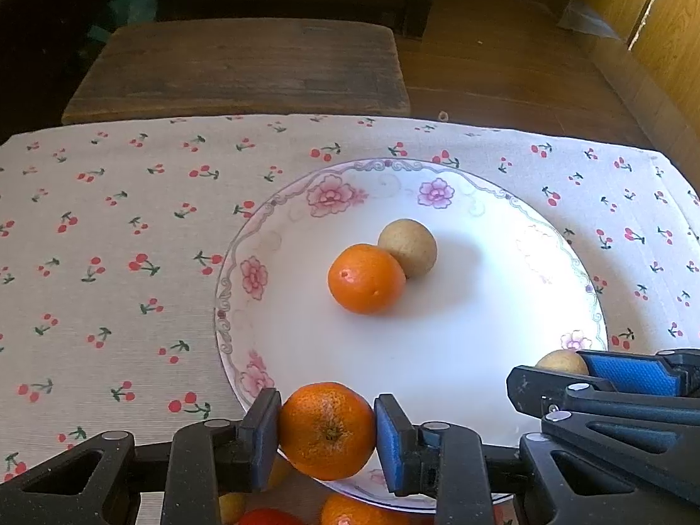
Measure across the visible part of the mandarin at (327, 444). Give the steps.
True size: about 3.0 cm
Edges: (327, 383), (327, 480)
Apparent size = 480 - 383 = 97 px
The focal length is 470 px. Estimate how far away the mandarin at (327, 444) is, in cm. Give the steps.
Distance from the camera = focal length * true size / apparent size = 470 * 3.0 / 97 = 14.5 cm
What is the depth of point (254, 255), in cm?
21.9
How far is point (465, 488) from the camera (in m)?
0.076
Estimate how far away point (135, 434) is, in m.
0.190
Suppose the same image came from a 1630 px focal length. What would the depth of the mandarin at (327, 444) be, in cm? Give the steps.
Distance from the camera = focal length * true size / apparent size = 1630 * 3.0 / 97 = 50.4 cm
